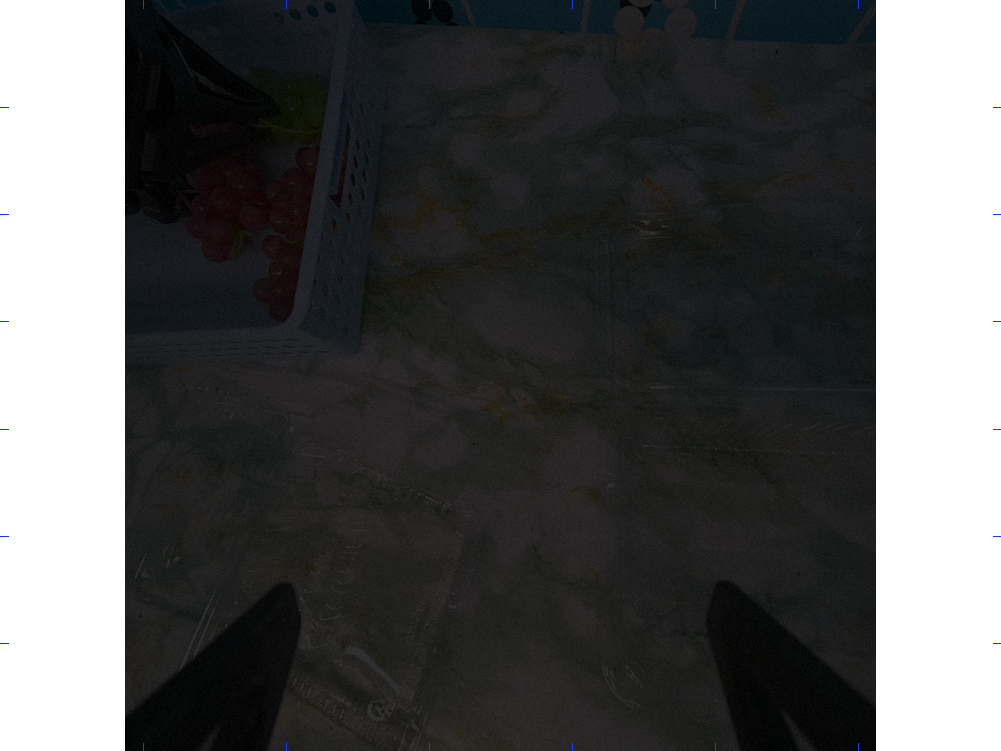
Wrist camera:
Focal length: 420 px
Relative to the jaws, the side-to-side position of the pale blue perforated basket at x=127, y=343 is 24.3 centimetres left.
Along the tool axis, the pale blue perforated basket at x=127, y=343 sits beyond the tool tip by 18.9 centimetres.
